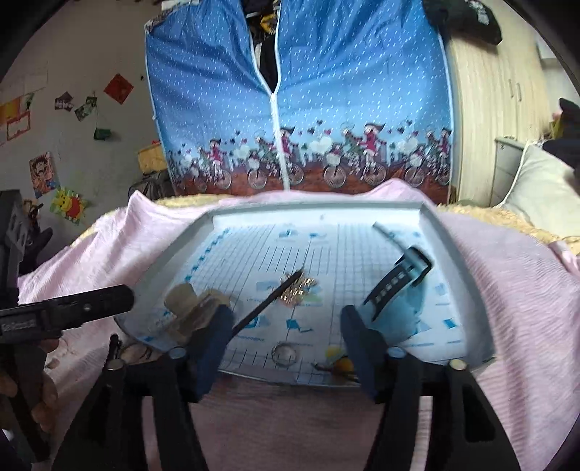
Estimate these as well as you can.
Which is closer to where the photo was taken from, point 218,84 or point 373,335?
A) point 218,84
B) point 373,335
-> B)
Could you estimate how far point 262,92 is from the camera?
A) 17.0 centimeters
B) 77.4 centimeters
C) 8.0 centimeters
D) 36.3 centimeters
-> B)
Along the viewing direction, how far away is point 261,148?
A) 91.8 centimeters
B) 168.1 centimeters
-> A)
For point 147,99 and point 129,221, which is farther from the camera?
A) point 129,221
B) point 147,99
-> B)
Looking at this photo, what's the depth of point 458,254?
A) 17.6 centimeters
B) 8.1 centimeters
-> A)
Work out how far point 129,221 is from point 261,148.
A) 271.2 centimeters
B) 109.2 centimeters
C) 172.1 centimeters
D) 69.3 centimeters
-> D)
